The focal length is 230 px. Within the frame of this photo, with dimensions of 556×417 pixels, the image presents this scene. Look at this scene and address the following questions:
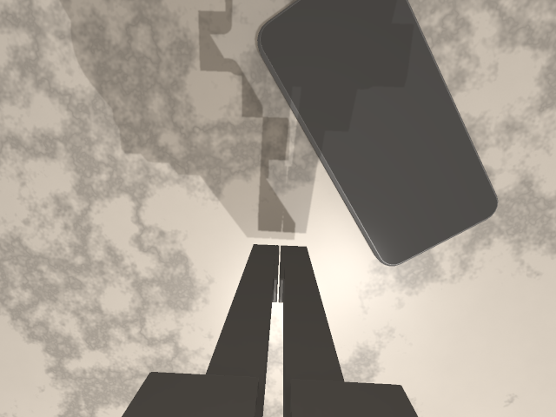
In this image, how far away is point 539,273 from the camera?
0.487ft

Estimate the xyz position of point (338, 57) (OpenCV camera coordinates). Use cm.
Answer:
(3.2, -8.0, 12.2)

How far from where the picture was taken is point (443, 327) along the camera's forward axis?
158 mm

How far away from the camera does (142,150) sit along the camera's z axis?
0.469 feet

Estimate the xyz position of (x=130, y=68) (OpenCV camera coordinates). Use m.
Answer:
(-0.087, -0.083, 0.134)

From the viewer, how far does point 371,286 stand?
0.507 ft

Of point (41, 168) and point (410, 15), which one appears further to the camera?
point (41, 168)

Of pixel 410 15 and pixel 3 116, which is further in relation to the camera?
pixel 3 116

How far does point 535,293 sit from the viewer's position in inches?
5.95

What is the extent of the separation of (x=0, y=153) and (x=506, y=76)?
0.310 m

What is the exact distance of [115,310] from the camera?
16.6 cm

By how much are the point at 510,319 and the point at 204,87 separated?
251mm

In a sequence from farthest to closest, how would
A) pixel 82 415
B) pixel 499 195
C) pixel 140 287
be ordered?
1. pixel 82 415
2. pixel 140 287
3. pixel 499 195

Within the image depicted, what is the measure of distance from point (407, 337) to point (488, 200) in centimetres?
10.5

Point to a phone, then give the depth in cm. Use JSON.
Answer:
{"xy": [380, 121], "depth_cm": 12.7}

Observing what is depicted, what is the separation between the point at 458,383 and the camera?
16.6 cm

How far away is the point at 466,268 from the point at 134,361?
247 millimetres

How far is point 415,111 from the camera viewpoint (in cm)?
12.5
